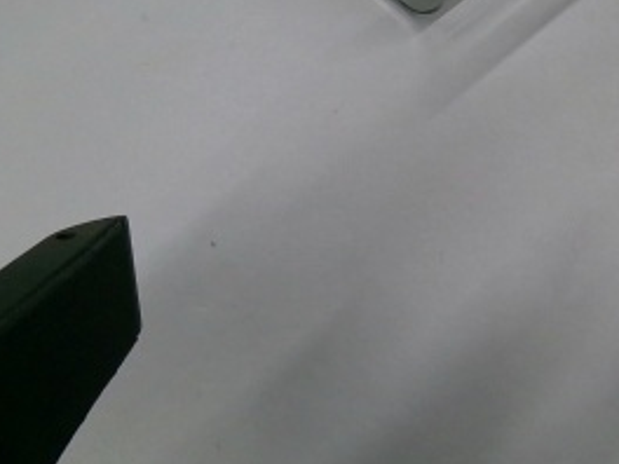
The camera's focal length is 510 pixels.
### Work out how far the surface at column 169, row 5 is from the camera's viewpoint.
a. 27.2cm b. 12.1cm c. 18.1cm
c

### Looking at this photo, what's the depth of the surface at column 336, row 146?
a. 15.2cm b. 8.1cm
a

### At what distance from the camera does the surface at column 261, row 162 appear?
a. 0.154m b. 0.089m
a

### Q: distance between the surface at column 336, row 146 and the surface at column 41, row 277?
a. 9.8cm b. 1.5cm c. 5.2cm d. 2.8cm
a

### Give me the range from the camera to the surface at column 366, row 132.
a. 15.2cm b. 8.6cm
a

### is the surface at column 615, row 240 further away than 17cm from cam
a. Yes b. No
b

